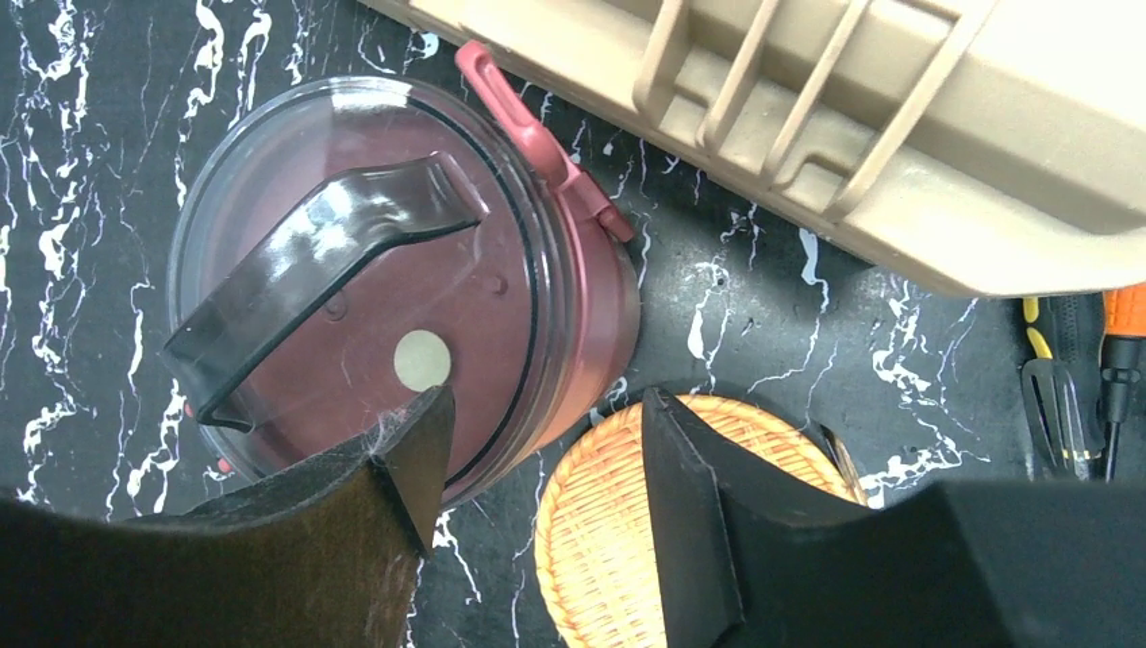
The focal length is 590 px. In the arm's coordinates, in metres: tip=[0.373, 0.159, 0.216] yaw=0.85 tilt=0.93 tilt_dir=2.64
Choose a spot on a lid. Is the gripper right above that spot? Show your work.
Lid: at (331, 246)
Going straight down, the gripper lands at: (650, 368)
Offset right in the image ≈ -0.049 m
Offset up in the image ≈ 0.038 m
Image right, in the arm's axes = (cos(yaw), sin(yaw)) = (cos(0.85), sin(0.85)) = (0.660, 0.751)
Image up, in the arm's axes = (-sin(yaw), cos(yaw)) = (-0.751, 0.660)
Move = offset right * image right + offset up * image up = -0.049 * (0.660, 0.751) + 0.038 * (-0.751, 0.660) = (-0.061, -0.012) m
Goal = tip + move = (0.373, 0.159) + (-0.061, -0.012) = (0.312, 0.147) m
Length of the move = sqrt((-0.061)^2 + (-0.012)^2) = 0.062 m
Lined up (within 0.02 m)? 0.062 >= 0.02, so no
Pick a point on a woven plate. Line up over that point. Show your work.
Woven plate: at (595, 532)
Going straight down, the gripper lands at: (650, 368)
Offset right in the image ≈ -0.031 m
Offset up in the image ≈ -0.094 m
Image right, in the arm's axes = (cos(yaw), sin(yaw)) = (cos(0.85), sin(0.85)) = (0.660, 0.751)
Image up, in the arm's axes = (-sin(yaw), cos(yaw)) = (-0.751, 0.660)
Move = offset right * image right + offset up * image up = -0.031 * (0.660, 0.751) + (-0.094) * (-0.751, 0.660) = (0.050, -0.085) m
Goal = tip + move = (0.373, 0.159) + (0.050, -0.085) = (0.423, 0.074) m
Length of the move = sqrt(0.050^2 + (-0.085)^2) = 0.099 m
Already lined up (within 0.02 m)? 0.099 >= 0.02, so no
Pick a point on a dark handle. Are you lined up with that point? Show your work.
Dark handle: at (384, 208)
Going straight down, the gripper lands at: (650, 368)
Offset right in the image ≈ -0.039 m
Offset up in the image ≈ 0.049 m
Image right, in the arm's axes = (cos(yaw), sin(yaw)) = (cos(0.85), sin(0.85)) = (0.660, 0.751)
Image up, in the arm's axes = (-sin(yaw), cos(yaw)) = (-0.751, 0.660)
Move = offset right * image right + offset up * image up = -0.039 * (0.660, 0.751) + 0.049 * (-0.751, 0.660) = (-0.063, 0.003) m
Goal = tip + move = (0.373, 0.159) + (-0.063, 0.003) = (0.310, 0.162) m
Length of the move = sqrt((-0.063)^2 + 0.003^2) = 0.063 m
Lined up (within 0.02 m)? 0.063 >= 0.02, so no
